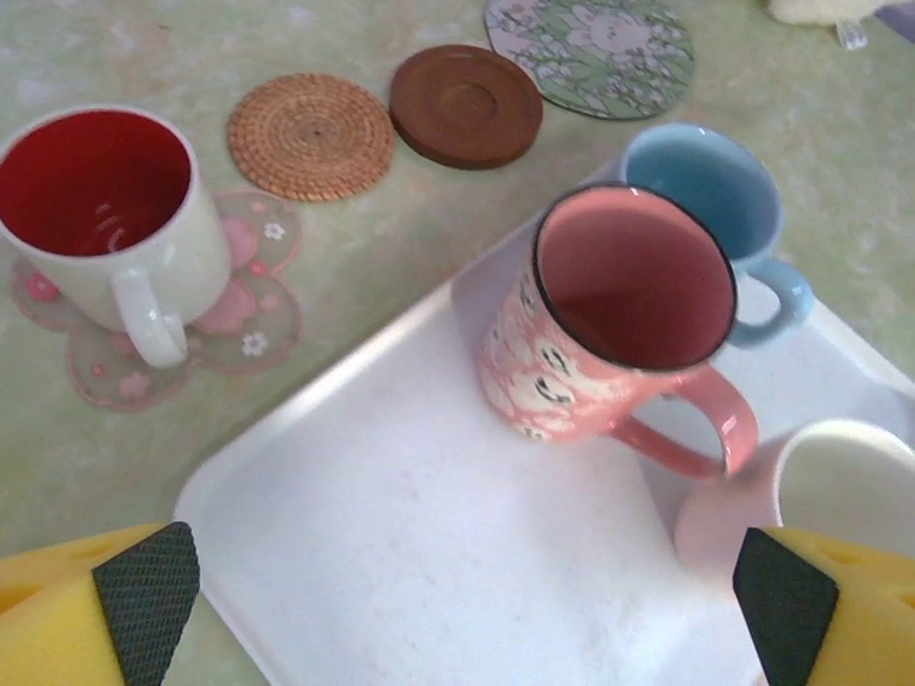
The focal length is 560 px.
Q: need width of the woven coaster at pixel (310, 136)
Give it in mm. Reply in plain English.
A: In reality, the woven coaster at pixel (310, 136) is 108 millimetres wide.
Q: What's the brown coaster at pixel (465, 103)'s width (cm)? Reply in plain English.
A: The real width of the brown coaster at pixel (465, 103) is roughly 11.0 centimetres.
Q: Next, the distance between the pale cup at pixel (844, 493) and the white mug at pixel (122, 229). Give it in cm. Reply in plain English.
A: distance from the pale cup at pixel (844, 493) to the white mug at pixel (122, 229) is roughly 39.0 centimetres
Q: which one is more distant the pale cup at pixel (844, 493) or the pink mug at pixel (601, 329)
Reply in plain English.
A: Checking the pale cup at pixel (844, 493) against the pink mug at pixel (601, 329), the farther from the camera turns out to be the pink mug.
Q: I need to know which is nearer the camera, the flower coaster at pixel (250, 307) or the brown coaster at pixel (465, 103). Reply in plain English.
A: Of the two, the flower coaster at pixel (250, 307) and the brown coaster at pixel (465, 103), the one nearest the camera is the flower coaster.
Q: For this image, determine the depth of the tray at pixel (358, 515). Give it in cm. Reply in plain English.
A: The tray at pixel (358, 515) sits 28.1 centimetres from the camera.
